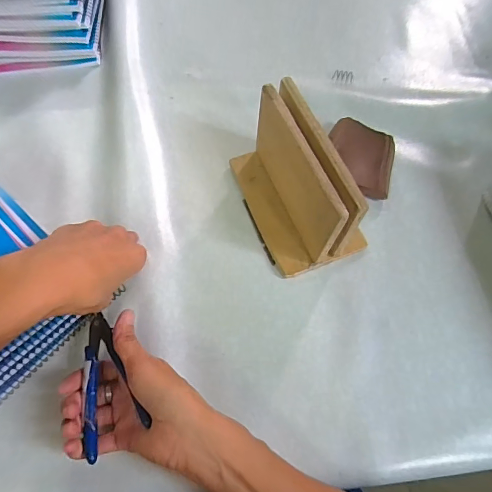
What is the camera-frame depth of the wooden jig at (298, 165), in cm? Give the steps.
Edge pixels: (263, 85), (340, 259)
Actual span across the line of sight ≈ 19.1 cm
Span in pixels = √((340 - 263)² + (259 - 85)²) = 190 px
Focal length ≈ 390 px
Depth = focal length · actual span / span in pixels = 390 · 19.1 / 190 = 39.2 cm
